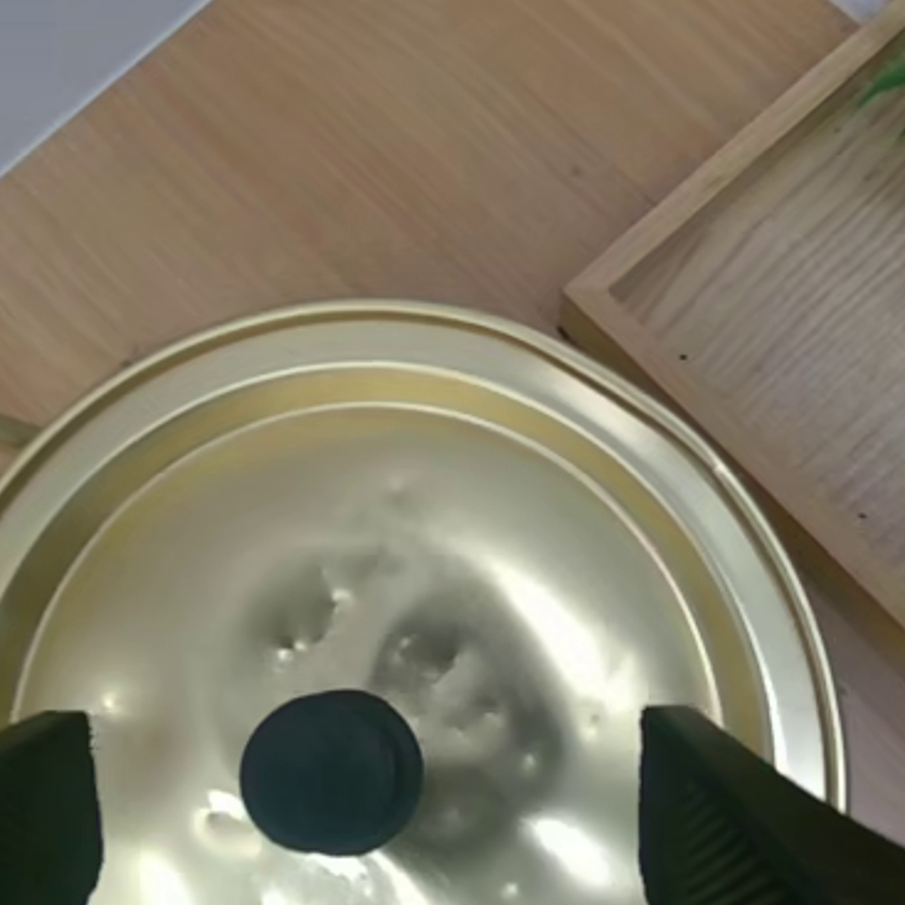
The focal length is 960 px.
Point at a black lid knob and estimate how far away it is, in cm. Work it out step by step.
Location: (334, 765)
Endpoints: (331, 691), (331, 854)
Size in pixels = 854 - 691 = 163 px
Physical size ≈ 2.4 cm
Distance from the camera = focal length × physical size / size in pixels = 960 × 2.4 / 163 = 14.1 cm
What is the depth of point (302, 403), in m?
0.186
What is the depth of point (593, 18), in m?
0.276
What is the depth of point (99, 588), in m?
0.183
